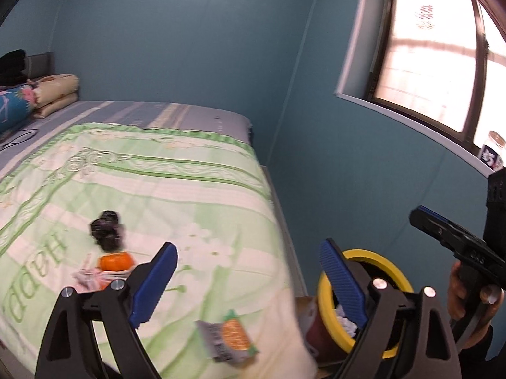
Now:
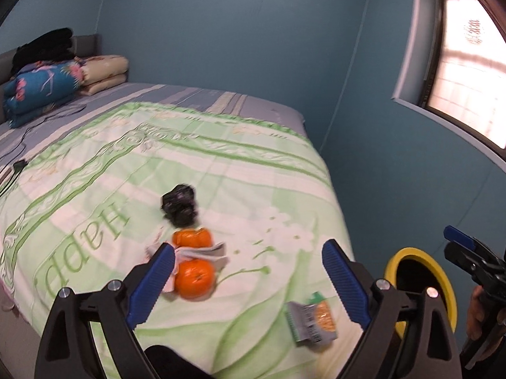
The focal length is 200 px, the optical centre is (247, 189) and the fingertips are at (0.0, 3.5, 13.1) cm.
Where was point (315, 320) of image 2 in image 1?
[222, 339]
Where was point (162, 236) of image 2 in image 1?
[91, 262]
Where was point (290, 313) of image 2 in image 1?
[199, 331]
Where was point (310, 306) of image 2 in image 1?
[217, 325]
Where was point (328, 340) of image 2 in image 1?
[240, 358]
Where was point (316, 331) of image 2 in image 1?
[224, 350]
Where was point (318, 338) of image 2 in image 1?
[228, 356]
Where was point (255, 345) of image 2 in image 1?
[173, 360]
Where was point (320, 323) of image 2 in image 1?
[228, 342]
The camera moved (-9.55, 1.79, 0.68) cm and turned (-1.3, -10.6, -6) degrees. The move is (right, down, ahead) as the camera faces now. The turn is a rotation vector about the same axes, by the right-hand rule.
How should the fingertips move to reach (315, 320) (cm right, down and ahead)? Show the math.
In image 1: (222, 339)
Lens distortion: too large to triangulate
Estimated depth ~ 19.4 cm
Right of the camera ~ 8.2 cm
Down from the camera ~ 15.9 cm
From the fingertips = (right, down, depth) - fingertips = (8.2, 15.9, 19.4) - (0.0, 3.5, 13.1) = (8.2, 12.4, 6.3) cm
Between the fingers? no
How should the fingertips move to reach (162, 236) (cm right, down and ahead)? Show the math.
In image 1: (91, 262)
Lens distortion: too large to triangulate
Estimated depth ~ 30.7 cm
Right of the camera ~ -14.4 cm
Down from the camera ~ 8.0 cm
From the fingertips = (right, down, depth) - fingertips = (-14.4, 8.0, 30.7) - (0.0, 3.5, 13.1) = (-14.4, 4.5, 17.6) cm
Between the fingers? no
